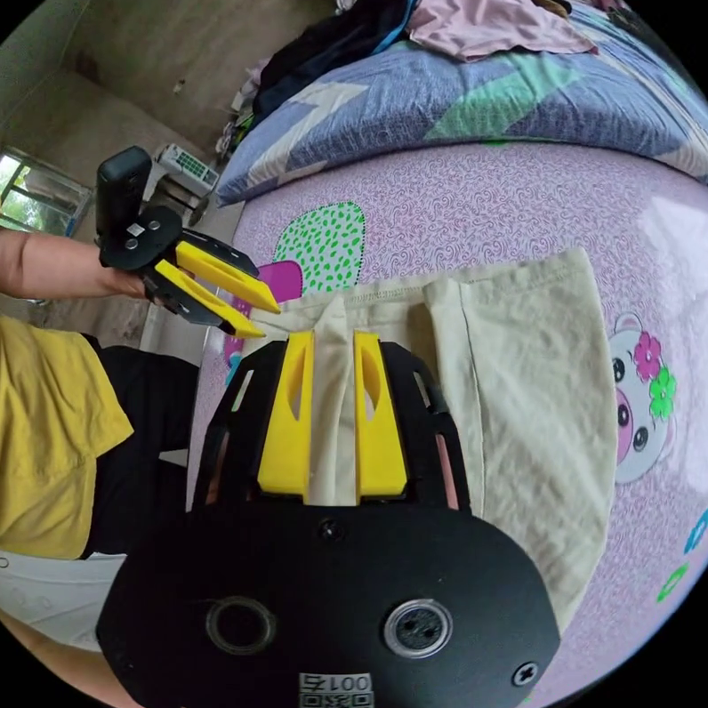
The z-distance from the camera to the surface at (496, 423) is 22 cm.
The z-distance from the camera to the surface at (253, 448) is 7 cm.
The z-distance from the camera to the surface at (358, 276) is 32 cm.
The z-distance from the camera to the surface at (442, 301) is 26 cm.
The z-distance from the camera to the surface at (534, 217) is 23 cm.
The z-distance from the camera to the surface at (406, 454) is 7 cm.
